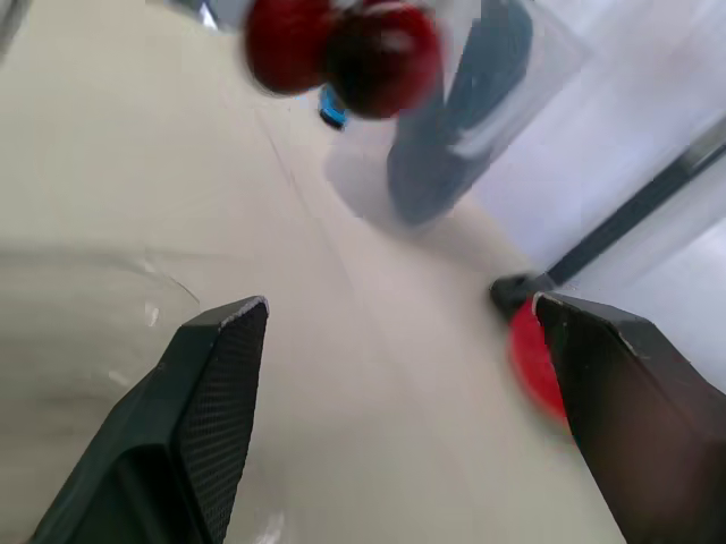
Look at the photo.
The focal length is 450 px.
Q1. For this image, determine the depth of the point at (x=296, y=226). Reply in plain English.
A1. The depth is 40.8 centimeters.

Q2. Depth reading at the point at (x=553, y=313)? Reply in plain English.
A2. Approximately 9.3 centimeters.

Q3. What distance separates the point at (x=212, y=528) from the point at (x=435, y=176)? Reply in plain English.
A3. It's about 42.2 centimeters.

